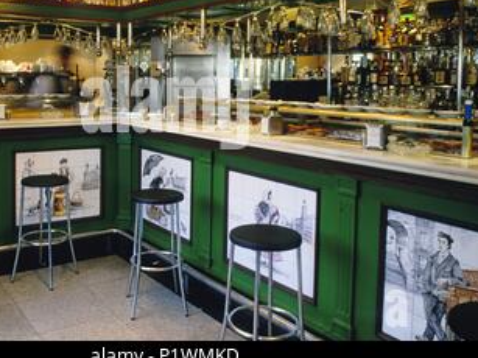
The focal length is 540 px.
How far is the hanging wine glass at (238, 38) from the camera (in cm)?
411.5
